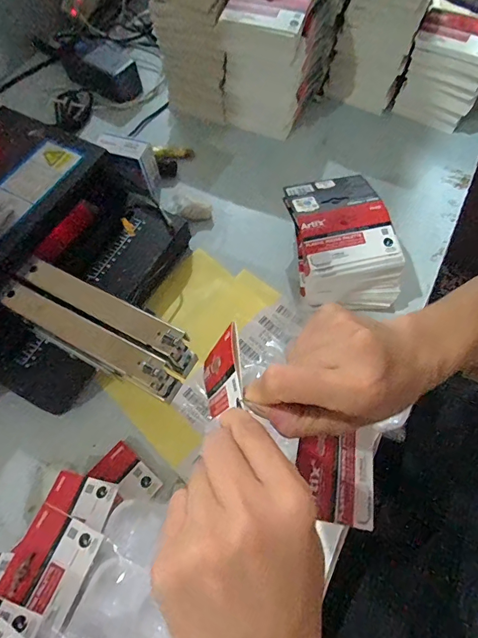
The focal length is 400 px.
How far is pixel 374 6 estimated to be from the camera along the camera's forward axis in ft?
1.643

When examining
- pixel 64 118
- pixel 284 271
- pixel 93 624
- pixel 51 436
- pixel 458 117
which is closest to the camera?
pixel 93 624

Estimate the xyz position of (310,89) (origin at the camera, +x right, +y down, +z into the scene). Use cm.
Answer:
(11.8, -37.5, 63.0)

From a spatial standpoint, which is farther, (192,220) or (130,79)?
(130,79)

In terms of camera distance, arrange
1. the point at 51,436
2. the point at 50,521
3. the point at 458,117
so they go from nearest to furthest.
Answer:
1. the point at 50,521
2. the point at 51,436
3. the point at 458,117

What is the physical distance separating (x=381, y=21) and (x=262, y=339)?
459 mm

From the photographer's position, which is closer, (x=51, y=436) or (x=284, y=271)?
(x=51, y=436)

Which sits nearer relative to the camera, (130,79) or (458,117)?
(458,117)

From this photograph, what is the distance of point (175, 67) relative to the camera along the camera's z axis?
56.4 centimetres

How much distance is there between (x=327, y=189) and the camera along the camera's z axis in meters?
0.460

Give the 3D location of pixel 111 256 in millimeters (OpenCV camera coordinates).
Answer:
(-147, -74, 472)

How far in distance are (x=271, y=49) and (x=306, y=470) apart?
0.501m

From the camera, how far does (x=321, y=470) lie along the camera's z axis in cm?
23.0

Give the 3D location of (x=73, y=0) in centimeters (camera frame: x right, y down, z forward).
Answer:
(-27.3, -53.0, 66.0)

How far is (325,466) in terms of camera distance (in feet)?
0.763

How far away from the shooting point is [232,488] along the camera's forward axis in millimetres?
169

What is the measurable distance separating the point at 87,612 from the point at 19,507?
0.454ft

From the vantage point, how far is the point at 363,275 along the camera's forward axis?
0.429 metres

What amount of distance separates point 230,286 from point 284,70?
295 mm

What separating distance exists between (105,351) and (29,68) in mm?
579

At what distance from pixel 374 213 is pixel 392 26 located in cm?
29.7

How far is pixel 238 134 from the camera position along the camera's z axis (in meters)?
0.611

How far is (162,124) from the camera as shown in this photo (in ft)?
2.050
